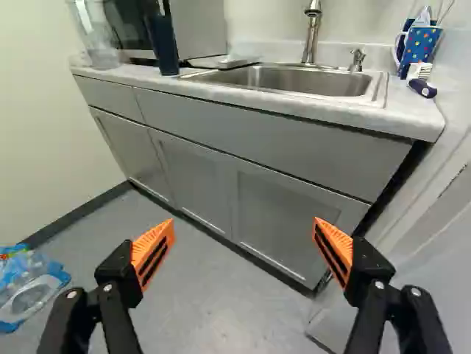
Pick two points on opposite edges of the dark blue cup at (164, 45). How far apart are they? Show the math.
True size ≈ 7.6 cm
Opposite edges: (153, 48), (175, 43)
Apparent size = √((175 - 153)² + (48 - 43)²) = 23 px
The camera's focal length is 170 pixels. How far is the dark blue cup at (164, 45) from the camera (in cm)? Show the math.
Distance = focal length × true size / apparent size = 170 × 7.6 / 23 = 56.2 cm
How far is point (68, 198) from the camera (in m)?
1.099
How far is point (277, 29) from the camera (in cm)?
82.5
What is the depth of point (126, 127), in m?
0.893
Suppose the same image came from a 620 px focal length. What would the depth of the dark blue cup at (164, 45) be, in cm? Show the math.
Distance = focal length × true size / apparent size = 620 × 7.6 / 23 = 204.9 cm
